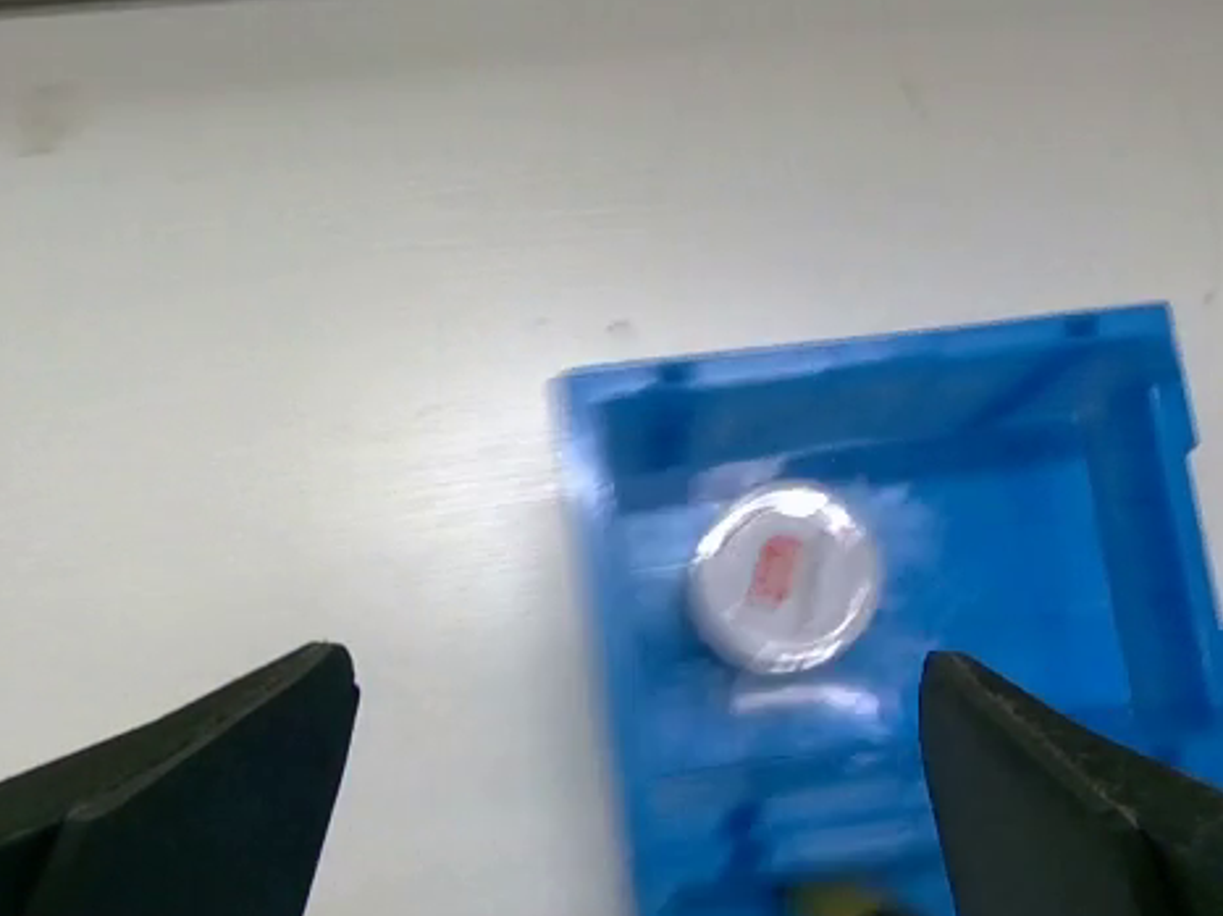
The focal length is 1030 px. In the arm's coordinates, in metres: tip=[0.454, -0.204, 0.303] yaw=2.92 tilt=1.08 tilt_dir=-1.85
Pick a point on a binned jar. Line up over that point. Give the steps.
Binned jar: pixel (778, 578)
Where the gripper would land: (605, 718)
Offset right in the image ≈ 0.056 m
Offset up in the image ≈ 0.046 m
Image right, in the arm's axes = (cos(yaw), sin(yaw)) = (cos(2.92), sin(2.92)) = (-0.976, 0.220)
Image up, in the arm's axes = (-sin(yaw), cos(yaw)) = (-0.220, -0.976)
Move = offset right × image right + offset up × image up = 0.056 × (-0.976, 0.220) + 0.046 × (-0.220, -0.976) = (-0.065, -0.033) m
Target = tip + move = (0.454, -0.204) + (-0.065, -0.033) = (0.389, -0.237) m
Distance to move = √((-0.065)² + (-0.033)²) = 0.073 m
Lined up already (within 0.02 m)? 0.073 ≥ 0.02, so no
